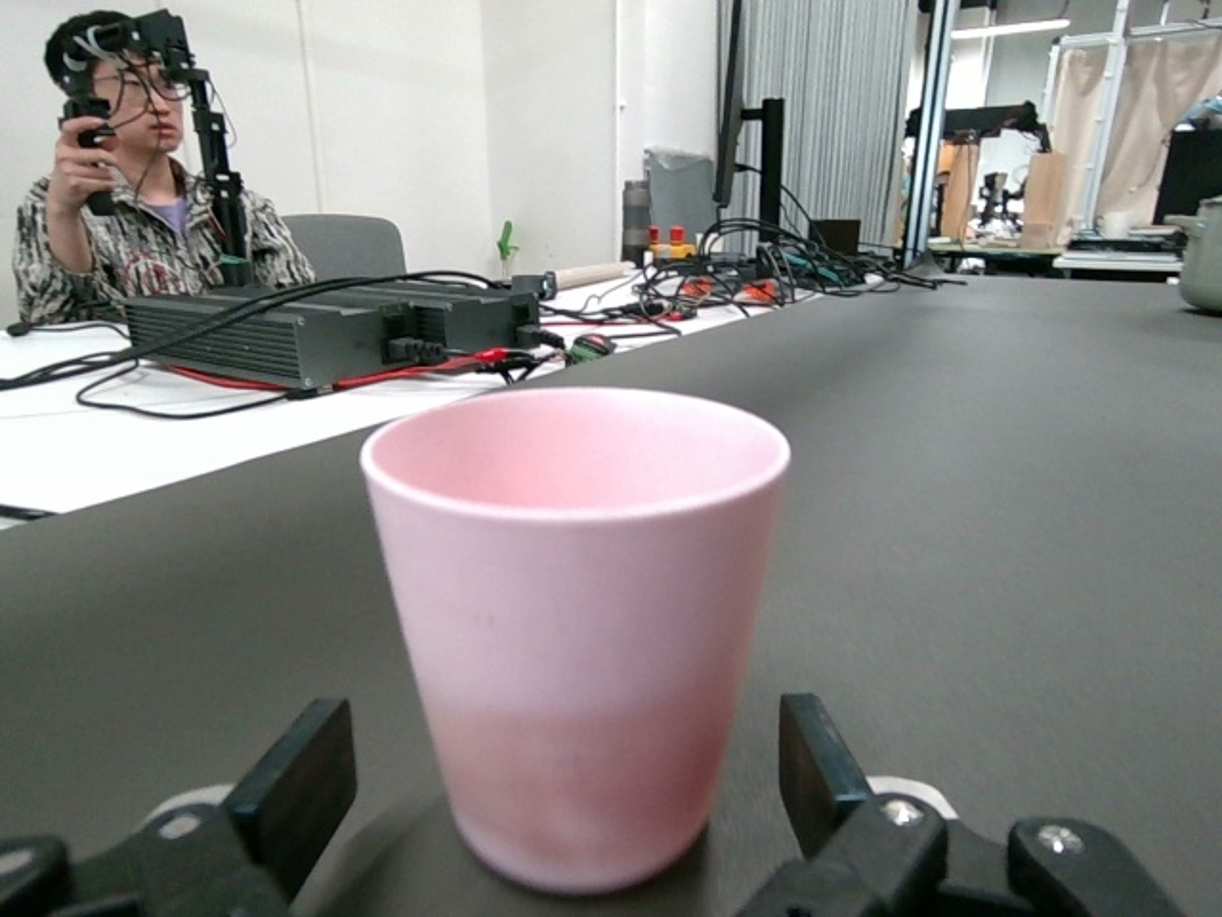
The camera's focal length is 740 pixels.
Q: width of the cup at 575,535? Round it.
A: 6 centimeters
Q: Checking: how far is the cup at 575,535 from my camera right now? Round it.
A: 10 centimeters
